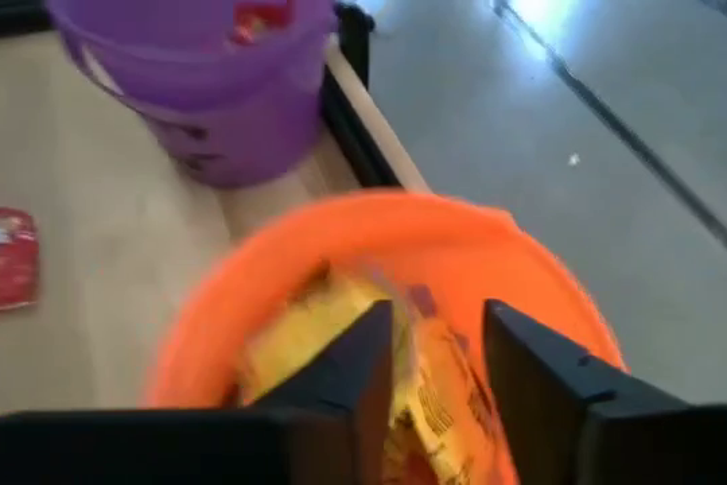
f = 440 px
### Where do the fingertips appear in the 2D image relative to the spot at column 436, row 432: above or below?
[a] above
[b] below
a

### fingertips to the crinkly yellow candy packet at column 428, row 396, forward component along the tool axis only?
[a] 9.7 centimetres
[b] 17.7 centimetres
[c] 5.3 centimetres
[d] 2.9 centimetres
d

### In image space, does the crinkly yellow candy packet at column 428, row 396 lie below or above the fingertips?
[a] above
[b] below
b

